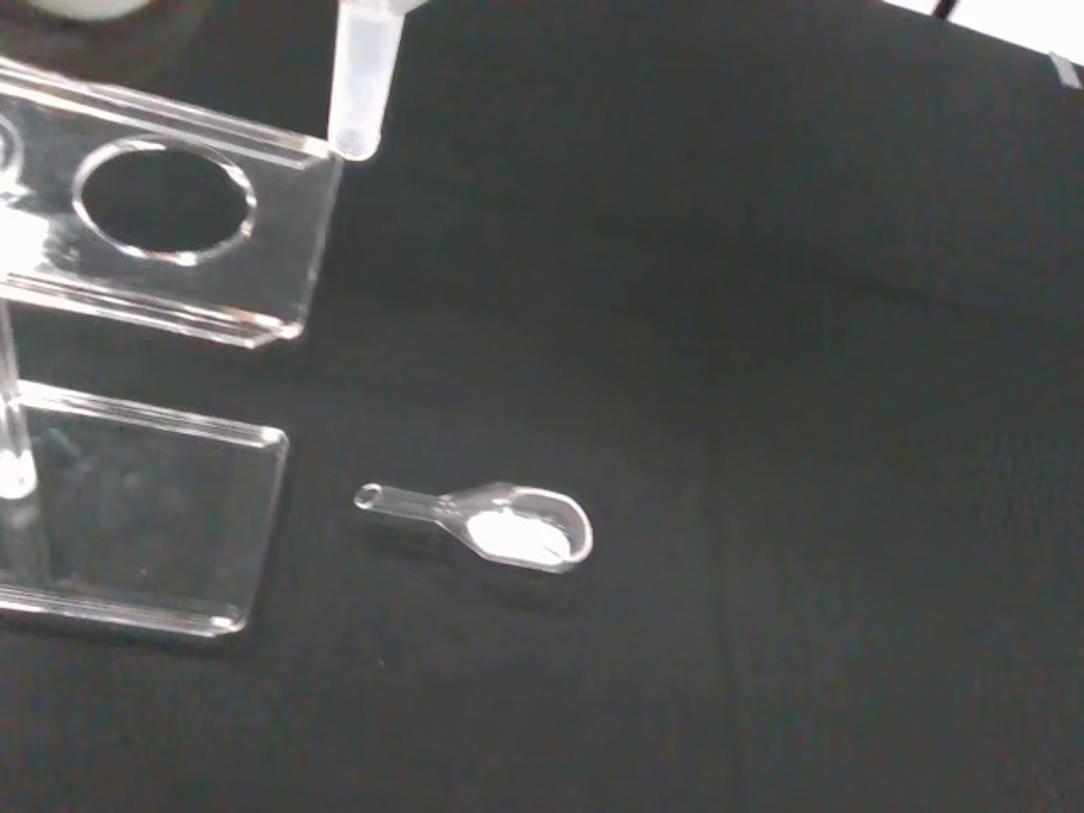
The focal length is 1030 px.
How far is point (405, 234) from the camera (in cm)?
56.1
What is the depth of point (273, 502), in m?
0.451
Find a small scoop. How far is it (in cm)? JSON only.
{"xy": [508, 527], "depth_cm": 46.8}
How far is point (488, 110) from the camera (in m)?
0.638
